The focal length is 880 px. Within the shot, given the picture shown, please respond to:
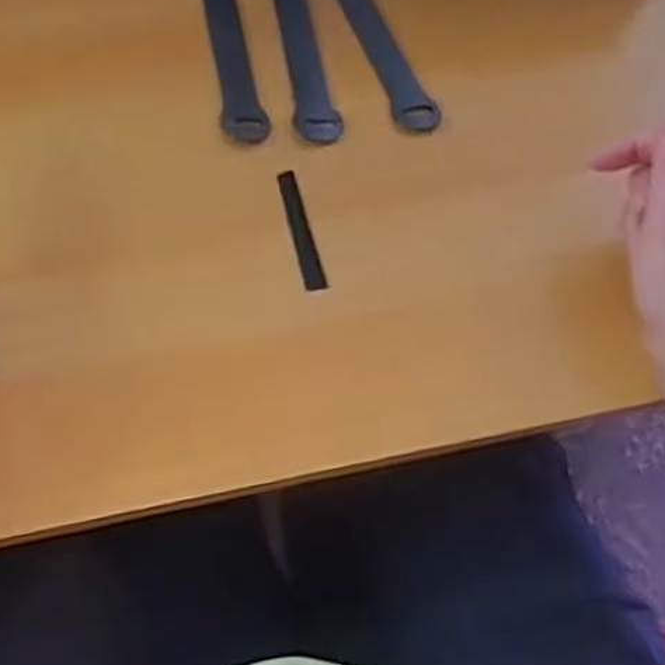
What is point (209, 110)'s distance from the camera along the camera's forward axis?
488 millimetres

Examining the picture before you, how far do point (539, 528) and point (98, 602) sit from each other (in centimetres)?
22.2

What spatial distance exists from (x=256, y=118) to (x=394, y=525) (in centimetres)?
23.0

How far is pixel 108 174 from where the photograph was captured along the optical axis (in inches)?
18.25

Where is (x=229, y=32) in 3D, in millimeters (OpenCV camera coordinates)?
(-62, -180, 514)

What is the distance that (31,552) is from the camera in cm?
43.7

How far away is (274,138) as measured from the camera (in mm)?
480

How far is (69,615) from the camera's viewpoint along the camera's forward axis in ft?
1.44

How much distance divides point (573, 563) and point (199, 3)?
378mm

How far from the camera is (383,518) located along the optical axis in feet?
1.53

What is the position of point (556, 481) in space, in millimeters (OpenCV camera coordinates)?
(109, 73, 453)

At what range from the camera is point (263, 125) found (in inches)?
18.92

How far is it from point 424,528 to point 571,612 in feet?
0.25

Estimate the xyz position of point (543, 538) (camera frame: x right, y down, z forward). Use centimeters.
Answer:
(10.1, 9.9, 44.5)

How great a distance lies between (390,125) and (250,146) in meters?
0.08

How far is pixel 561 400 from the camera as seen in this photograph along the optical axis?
450mm

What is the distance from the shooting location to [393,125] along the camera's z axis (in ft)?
1.61

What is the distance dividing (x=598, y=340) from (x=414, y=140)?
14.6 cm
